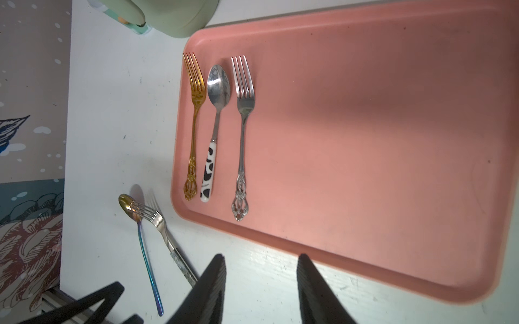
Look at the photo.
1. What offset, measured in the gripper's frame, separates the fingertips from the silver fork near (244, 88)? No need to be exact. Write numbers in words.
left: two centimetres, then up: six centimetres, then forward: twenty-one centimetres
2. remaining TCP advance to the pink tray near (381, 137)? No need to be exact. Write numbers in words.
thirteen centimetres
3. Tell me the up/down offset of the pink tray near (381, 137) relative to the end effector's line of sight in the wrist image. No need to be exact. Write numbers in words.
up: two centimetres
4. Where is the pink tray near (381, 137) left-right relative to the gripper fingers, and how far? No need to be exact. Write numbers in words.
right: thirteen centimetres
